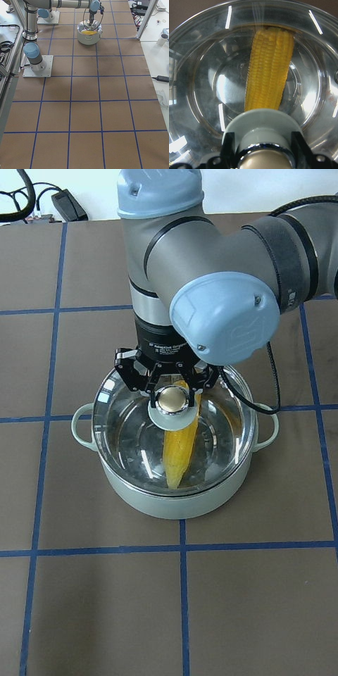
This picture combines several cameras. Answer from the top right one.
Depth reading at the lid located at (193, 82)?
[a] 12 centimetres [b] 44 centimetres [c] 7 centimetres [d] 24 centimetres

d

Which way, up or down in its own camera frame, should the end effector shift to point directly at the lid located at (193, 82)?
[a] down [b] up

b

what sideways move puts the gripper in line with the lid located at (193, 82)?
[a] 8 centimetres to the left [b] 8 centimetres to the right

a

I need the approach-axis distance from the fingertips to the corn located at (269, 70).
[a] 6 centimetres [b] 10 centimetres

a

